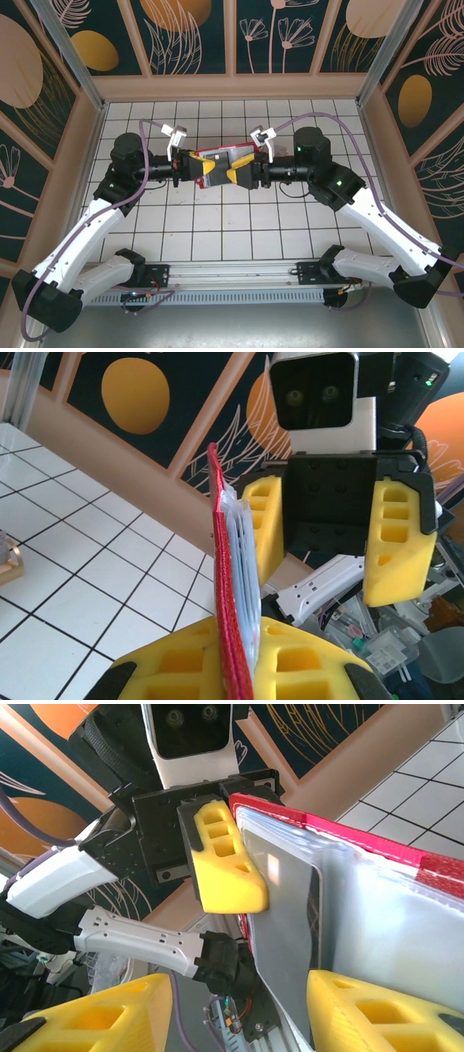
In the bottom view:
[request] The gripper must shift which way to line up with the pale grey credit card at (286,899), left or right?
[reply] That's right.
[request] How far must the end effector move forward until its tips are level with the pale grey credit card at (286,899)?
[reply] Roughly 2.2 centimetres.
